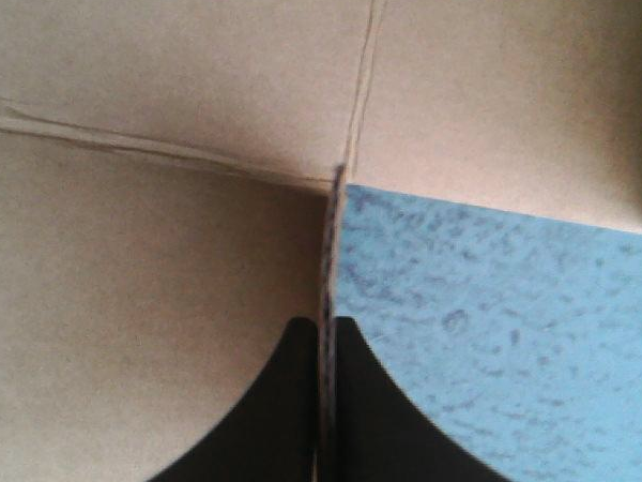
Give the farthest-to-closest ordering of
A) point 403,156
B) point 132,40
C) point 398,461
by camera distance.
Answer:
point 403,156 > point 132,40 > point 398,461

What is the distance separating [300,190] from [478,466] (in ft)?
0.333

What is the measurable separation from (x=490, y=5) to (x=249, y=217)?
0.097 meters

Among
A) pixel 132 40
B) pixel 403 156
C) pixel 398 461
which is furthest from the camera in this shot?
pixel 403 156

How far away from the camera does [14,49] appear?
0.421 ft

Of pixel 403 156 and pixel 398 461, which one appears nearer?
pixel 398 461

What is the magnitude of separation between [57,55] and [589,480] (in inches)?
9.61

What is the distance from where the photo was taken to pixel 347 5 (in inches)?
5.79

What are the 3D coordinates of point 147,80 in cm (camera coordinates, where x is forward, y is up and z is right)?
(13.8, 4.2, -4.6)

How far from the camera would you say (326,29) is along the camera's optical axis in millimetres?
147

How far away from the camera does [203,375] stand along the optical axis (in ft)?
0.534

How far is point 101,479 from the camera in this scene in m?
0.162

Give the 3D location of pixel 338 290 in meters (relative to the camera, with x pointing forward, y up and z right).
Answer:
(0.169, -0.016, 0.006)

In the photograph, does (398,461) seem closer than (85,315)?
Yes

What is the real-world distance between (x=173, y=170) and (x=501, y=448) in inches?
6.21

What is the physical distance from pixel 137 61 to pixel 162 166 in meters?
0.028

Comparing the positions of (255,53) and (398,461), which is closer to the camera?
(398,461)

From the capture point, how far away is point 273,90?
0.483 ft

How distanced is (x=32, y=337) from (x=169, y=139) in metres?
0.066

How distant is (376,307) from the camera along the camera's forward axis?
17.5cm

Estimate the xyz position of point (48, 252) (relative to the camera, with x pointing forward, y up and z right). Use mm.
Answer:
(142, -3, -73)

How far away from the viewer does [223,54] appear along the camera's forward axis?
5.56 inches

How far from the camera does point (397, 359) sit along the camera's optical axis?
18.2 centimetres
